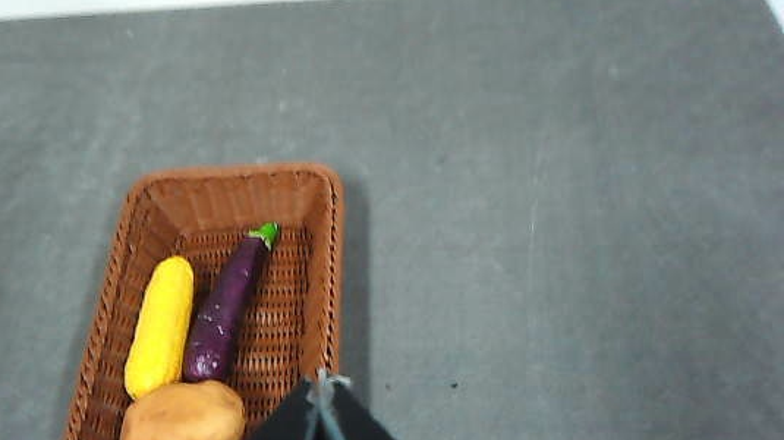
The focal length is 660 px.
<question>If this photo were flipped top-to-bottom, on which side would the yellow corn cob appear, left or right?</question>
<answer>left</answer>
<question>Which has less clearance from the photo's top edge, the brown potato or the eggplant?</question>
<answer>the eggplant</answer>
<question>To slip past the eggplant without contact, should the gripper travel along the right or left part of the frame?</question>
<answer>right</answer>
